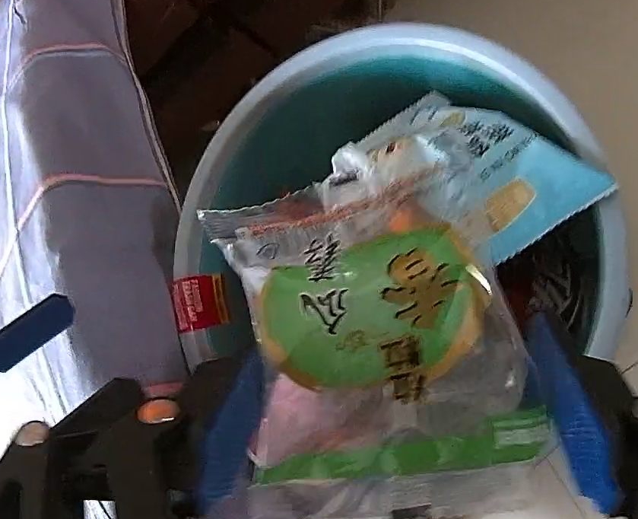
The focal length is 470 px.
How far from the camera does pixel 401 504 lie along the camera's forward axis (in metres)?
0.101

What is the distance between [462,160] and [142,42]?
0.470 meters

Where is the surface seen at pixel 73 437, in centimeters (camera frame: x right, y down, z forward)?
(-5.0, 3.6, 7.9)

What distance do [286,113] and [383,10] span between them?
21.62 inches

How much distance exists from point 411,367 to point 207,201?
0.191 metres

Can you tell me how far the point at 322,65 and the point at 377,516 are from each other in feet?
0.680

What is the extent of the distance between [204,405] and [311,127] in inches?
8.42

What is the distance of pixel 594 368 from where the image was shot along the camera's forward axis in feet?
0.271

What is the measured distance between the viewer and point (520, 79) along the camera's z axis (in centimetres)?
16.9

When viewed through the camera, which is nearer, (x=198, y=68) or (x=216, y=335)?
(x=216, y=335)

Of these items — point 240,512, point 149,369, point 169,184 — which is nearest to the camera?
point 240,512

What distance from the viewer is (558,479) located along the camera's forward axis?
511 millimetres

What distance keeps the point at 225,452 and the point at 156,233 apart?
23.3cm

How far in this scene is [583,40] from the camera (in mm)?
526

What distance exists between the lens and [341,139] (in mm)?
286

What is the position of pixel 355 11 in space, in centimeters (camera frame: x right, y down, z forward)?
(4.8, -40.4, 68.9)

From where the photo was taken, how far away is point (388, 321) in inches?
4.20

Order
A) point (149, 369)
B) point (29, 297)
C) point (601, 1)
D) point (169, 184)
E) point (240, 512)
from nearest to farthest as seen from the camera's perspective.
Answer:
point (240, 512) < point (149, 369) < point (29, 297) < point (169, 184) < point (601, 1)

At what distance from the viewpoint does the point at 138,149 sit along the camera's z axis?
0.331m

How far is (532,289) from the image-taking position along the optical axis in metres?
0.242

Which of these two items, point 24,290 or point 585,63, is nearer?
point 24,290

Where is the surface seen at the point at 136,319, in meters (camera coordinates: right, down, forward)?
(-0.100, 0.034, 0.240)

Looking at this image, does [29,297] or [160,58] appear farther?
[160,58]
